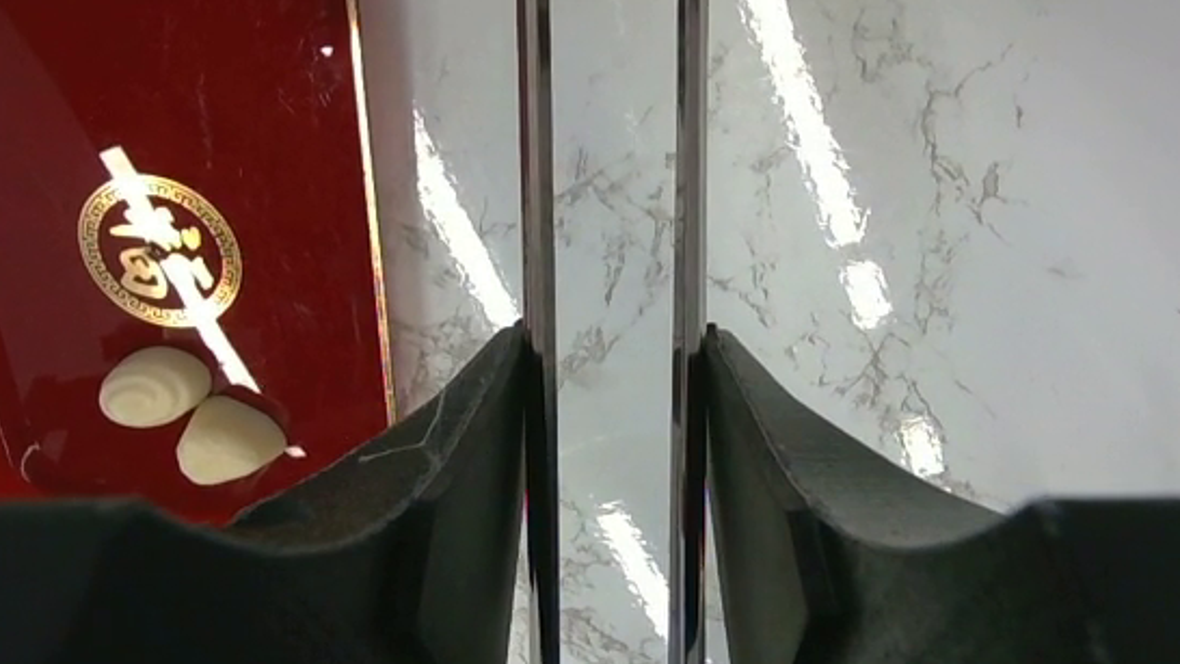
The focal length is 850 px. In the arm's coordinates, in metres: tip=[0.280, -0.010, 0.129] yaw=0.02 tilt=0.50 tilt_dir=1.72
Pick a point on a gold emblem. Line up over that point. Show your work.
Gold emblem: at (161, 249)
Going straight down, the gripper lands at: (643, 158)
Offset right in the image ≈ -0.162 m
Offset up in the image ≈ -0.033 m
Image right, in the arm's axes = (cos(yaw), sin(yaw)) = (cos(0.02), sin(0.02)) = (1.000, 0.020)
Image up, in the arm's axes = (-sin(yaw), cos(yaw)) = (-0.020, 1.000)
Move = offset right * image right + offset up * image up = -0.162 * (1.000, 0.020) + (-0.033) * (-0.020, 1.000) = (-0.161, -0.036) m
New position = tip + move = (0.280, -0.010) + (-0.161, -0.036) = (0.119, -0.046) m
Distance to move = sqrt((-0.161)^2 + (-0.036)^2) = 0.165 m
Already lined up (within 0.02 m)? 0.165 >= 0.02, so no
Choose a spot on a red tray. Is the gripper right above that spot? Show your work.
Red tray: at (150, 40)
Going straight down, the gripper lands at: (643, 158)
Offset right in the image ≈ -0.150 m
Offset up in the image ≈ 0.036 m
Image right, in the arm's axes = (cos(yaw), sin(yaw)) = (cos(0.02), sin(0.02)) = (1.000, 0.020)
Image up, in the arm's axes = (-sin(yaw), cos(yaw)) = (-0.020, 1.000)
Move = offset right * image right + offset up * image up = -0.150 * (1.000, 0.020) + 0.036 * (-0.020, 1.000) = (-0.151, 0.033) m
New position = tip + move = (0.280, -0.010) + (-0.151, 0.033) = (0.129, 0.023) m
Distance to move = sqrt((-0.151)^2 + 0.033^2) = 0.155 m
Lined up (within 0.02 m)? 0.155 >= 0.02, so no
